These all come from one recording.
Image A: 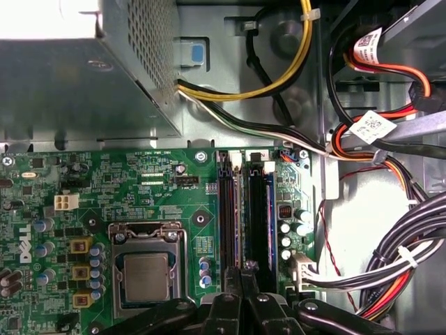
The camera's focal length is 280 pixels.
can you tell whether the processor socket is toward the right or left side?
Left
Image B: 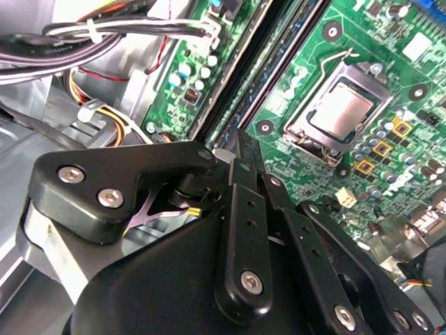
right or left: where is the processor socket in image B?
Right
